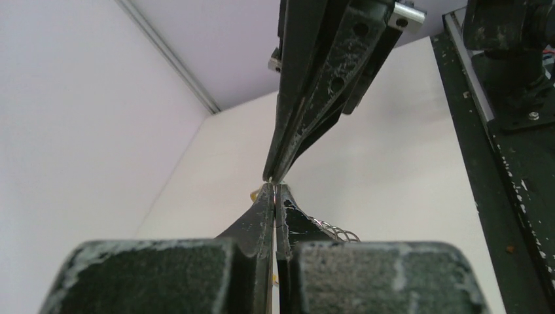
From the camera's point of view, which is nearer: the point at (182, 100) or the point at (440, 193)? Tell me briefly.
The point at (440, 193) sits closer.
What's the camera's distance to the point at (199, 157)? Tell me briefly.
Approximately 79 cm.
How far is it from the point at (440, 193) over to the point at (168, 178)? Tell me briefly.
~68 cm
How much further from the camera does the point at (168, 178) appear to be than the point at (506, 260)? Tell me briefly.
That's about 51 cm.
